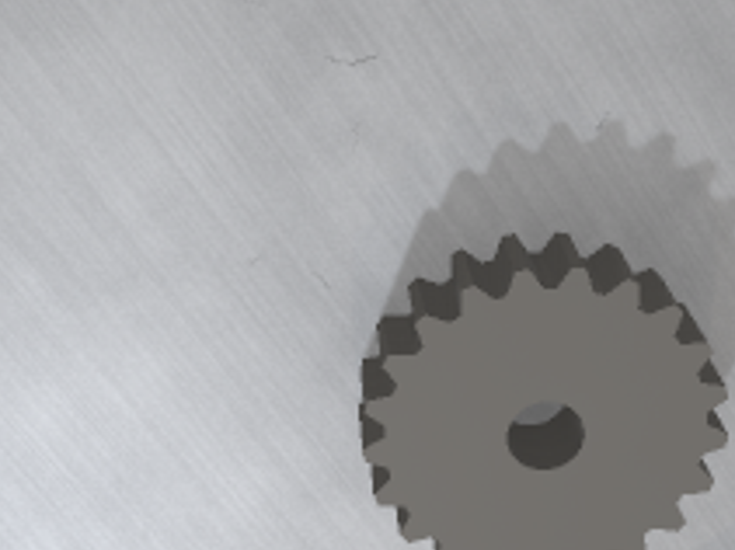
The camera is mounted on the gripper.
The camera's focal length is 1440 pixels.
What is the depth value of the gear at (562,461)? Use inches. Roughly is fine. 9
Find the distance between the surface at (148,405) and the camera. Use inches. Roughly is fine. 10
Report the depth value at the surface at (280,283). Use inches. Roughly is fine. 9
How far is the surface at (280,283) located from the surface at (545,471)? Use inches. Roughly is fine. 2
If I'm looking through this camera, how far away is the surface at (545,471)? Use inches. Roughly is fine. 9
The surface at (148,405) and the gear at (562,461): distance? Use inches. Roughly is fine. 3
